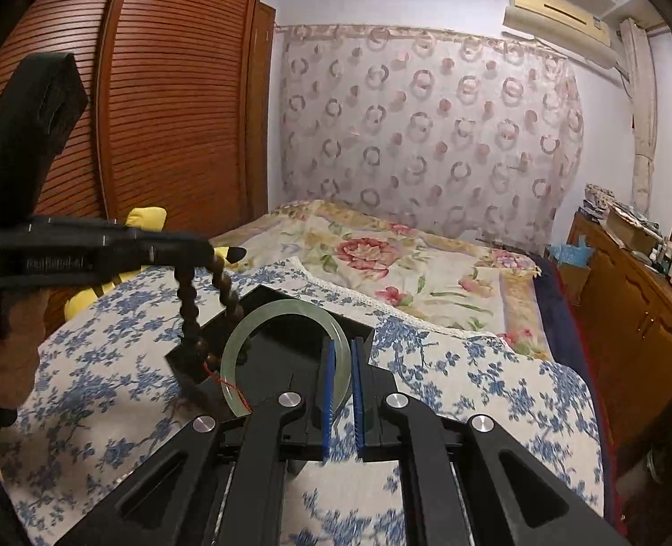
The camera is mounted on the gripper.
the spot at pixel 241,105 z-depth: 105.3 cm
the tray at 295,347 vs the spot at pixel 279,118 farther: the spot at pixel 279,118
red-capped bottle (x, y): no red-capped bottle in this image
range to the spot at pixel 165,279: 37.9 cm
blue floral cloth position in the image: 455,378
